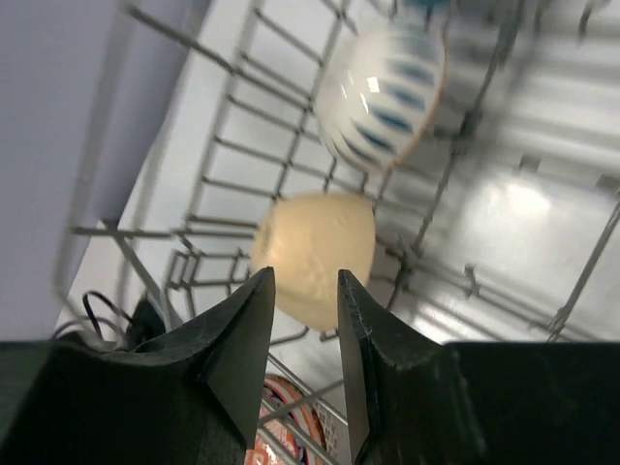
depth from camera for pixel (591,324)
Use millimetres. Around 253 millimetres.
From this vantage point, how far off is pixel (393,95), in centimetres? Around 22.9 centimetres.
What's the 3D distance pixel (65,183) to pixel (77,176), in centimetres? Around 1.9 centimetres.
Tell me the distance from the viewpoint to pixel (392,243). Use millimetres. Around 345 millimetres.
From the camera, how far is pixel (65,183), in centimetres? Around 58.9 centimetres.
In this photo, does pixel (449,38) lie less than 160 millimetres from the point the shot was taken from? Nope.
